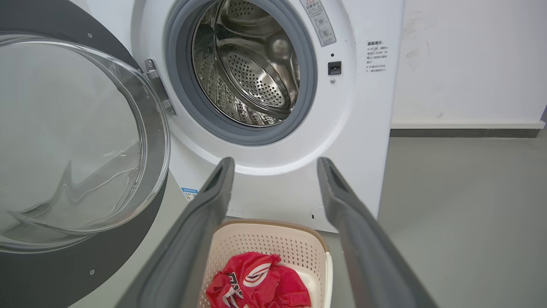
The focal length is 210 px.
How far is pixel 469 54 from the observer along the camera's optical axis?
73.6cm

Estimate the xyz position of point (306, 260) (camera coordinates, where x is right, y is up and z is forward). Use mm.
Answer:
(89, -277, 539)

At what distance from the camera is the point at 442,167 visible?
30.71 inches

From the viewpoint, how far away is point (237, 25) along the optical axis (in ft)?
2.450

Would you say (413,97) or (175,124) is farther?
(413,97)

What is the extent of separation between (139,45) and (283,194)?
1.637 ft

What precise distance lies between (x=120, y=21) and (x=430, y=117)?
3.642 ft

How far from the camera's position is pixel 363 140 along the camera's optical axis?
415 mm

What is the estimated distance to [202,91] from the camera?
0.562 metres

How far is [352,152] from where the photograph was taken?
437 millimetres

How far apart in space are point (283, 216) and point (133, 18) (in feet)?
1.993

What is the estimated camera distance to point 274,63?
2.563ft

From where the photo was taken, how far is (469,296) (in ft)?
1.462

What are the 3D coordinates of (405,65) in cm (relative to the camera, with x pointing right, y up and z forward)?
(52.8, 34.2, 81.6)

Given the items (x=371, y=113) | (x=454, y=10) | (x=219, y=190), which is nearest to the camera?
(x=219, y=190)

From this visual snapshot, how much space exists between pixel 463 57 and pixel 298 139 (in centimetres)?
76.7

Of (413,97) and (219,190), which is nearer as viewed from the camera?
(219,190)

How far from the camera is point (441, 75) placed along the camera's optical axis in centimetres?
79.7

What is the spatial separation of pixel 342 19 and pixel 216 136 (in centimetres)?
38.4

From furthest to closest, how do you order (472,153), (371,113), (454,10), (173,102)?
(472,153) > (454,10) > (173,102) > (371,113)

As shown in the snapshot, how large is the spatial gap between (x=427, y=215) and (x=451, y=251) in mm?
120

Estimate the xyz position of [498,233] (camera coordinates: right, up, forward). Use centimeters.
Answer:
(62.5, -22.2, 54.4)
